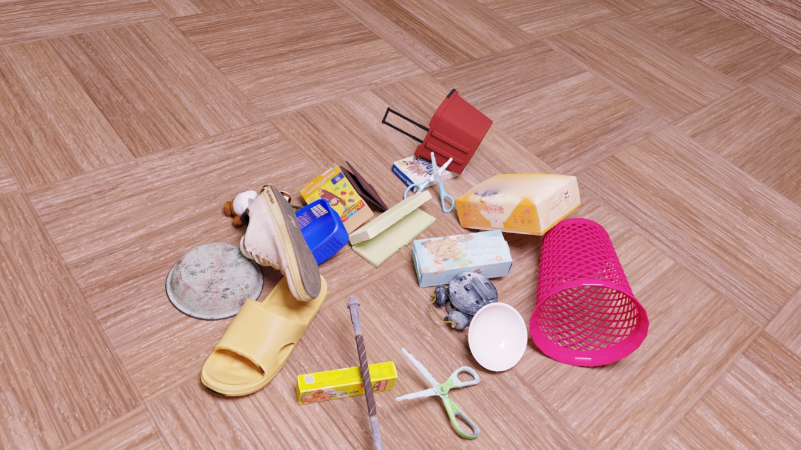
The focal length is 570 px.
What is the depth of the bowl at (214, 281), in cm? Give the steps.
Edges: (165, 282), (263, 282)
Real size across the view ~ 16.3 cm
Apparent size = 263 - 165 = 98 px
Distance = focal length * real size / apparent size = 570 * 16.3 / 98 = 94.8 cm
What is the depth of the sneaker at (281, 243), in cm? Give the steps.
Edges: (262, 189), (311, 300)
Real size across the view ~ 19.8 cm
Apparent size = sqrt((311 - 262)**2 + (300 - 189)**2) = 121 px
Distance = focal length * real size / apparent size = 570 * 19.8 / 121 = 93.3 cm
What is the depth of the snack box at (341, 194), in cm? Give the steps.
Edges: (316, 176), (356, 229)
Real size across the view ~ 12.6 cm
Apparent size = sqrt((356 - 316)**2 + (229 - 176)**2) = 66 px
Distance = focal length * real size / apparent size = 570 * 12.6 / 66 = 108.8 cm
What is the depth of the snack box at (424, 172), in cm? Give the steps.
Edges: (397, 177), (459, 174)
Real size across the view ~ 13.8 cm
Apparent size = sqrt((459 - 397)**2 + (177 - 174)**2) = 62 px
Distance = focal length * real size / apparent size = 570 * 13.8 / 62 = 126.9 cm
